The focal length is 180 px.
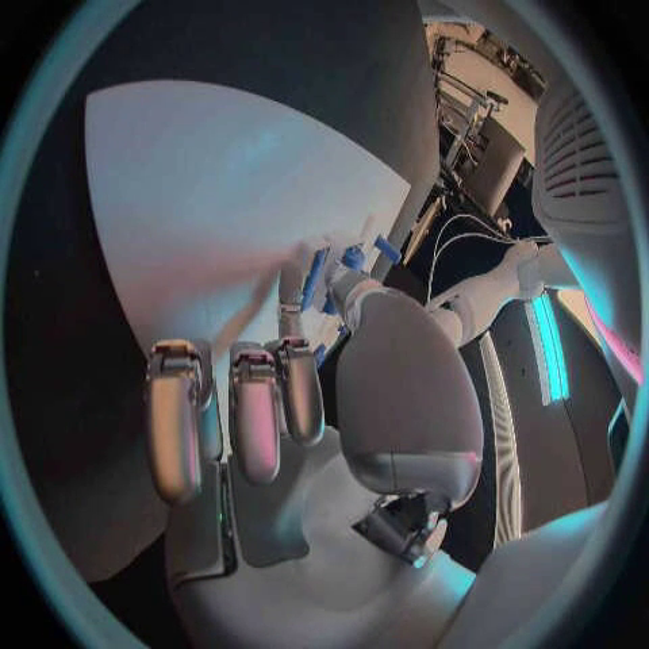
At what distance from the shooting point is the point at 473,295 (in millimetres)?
316

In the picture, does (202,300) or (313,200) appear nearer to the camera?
(202,300)

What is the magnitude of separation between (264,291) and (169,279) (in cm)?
6.7

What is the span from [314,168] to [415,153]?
9.21 inches

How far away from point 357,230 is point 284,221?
0.116m

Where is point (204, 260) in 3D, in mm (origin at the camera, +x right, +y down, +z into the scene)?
(-52, -23, 71)

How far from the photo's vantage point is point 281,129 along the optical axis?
2.47 inches

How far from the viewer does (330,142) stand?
0.089 m

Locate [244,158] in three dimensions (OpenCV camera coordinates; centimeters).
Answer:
(-3.1, -5.4, 5.9)

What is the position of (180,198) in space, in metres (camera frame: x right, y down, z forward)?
(-0.050, -0.036, 0.048)

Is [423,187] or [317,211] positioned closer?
[317,211]

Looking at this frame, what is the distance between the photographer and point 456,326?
319 mm

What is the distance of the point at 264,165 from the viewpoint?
2.69 inches

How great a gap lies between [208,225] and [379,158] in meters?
0.158

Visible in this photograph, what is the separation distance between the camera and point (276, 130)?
6.1cm

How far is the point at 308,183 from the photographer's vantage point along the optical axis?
0.318 ft

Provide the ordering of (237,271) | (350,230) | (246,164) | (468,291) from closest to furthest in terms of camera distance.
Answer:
(246,164) → (237,271) → (350,230) → (468,291)

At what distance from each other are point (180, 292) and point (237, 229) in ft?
0.117

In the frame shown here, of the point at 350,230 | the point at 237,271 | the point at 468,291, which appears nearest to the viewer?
the point at 237,271

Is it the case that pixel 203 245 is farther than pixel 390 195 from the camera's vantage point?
No

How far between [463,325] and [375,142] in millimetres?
354

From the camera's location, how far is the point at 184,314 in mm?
75

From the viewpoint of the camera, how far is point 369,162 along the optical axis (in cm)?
13.3
